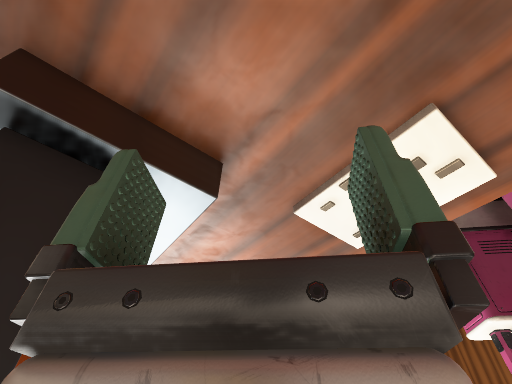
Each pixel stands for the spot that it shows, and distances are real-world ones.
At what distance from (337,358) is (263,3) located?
0.672ft

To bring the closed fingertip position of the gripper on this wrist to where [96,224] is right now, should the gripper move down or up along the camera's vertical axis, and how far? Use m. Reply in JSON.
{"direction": "down", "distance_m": 0.021}

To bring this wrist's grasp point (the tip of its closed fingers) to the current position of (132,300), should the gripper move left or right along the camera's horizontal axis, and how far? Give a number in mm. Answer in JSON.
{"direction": "left", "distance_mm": 26}

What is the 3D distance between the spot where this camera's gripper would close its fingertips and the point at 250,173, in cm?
16.1

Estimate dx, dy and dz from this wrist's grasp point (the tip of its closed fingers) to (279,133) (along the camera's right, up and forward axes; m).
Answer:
(0.025, 0.044, 0.125)

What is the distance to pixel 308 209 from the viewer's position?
31.3 centimetres

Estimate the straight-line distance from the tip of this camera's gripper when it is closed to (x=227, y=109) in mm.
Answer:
126

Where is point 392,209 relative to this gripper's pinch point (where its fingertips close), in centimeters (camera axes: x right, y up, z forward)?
(4.4, -1.6, -4.9)

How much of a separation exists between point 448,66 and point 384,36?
59mm

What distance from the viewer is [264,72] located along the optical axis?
21.6cm

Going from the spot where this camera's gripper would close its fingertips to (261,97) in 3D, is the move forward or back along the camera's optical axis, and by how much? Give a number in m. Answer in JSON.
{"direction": "forward", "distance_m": 0.100}

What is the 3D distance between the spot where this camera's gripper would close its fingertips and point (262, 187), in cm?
17.6

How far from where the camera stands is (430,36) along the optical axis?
196 mm

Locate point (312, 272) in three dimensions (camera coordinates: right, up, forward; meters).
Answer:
(0.013, -0.019, 0.064)

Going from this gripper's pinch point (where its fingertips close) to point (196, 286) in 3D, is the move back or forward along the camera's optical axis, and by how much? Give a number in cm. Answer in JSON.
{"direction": "back", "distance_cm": 6.6}

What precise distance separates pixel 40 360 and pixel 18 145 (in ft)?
0.633

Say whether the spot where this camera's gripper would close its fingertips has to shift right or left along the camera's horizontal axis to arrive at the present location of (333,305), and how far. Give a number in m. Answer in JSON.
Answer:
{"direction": "right", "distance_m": 0.020}

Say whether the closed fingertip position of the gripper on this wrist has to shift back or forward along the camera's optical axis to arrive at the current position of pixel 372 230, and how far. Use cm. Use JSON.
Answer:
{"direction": "back", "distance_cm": 3.0}

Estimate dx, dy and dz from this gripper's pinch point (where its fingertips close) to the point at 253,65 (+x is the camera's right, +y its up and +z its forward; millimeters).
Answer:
(1, 87, 81)

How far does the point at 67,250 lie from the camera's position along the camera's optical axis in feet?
0.278
